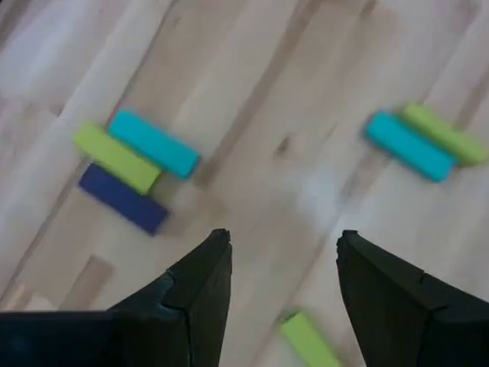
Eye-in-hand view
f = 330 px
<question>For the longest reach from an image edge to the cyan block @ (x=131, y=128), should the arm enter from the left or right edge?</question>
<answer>right</answer>
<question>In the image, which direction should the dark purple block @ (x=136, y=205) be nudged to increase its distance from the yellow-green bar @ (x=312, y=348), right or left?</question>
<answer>left</answer>
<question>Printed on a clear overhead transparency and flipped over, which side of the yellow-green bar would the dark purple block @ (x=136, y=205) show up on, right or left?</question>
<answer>right</answer>
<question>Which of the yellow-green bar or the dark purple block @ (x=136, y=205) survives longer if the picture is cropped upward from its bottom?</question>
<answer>the dark purple block</answer>
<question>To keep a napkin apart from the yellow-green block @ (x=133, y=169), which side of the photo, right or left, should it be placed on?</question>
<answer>right</answer>
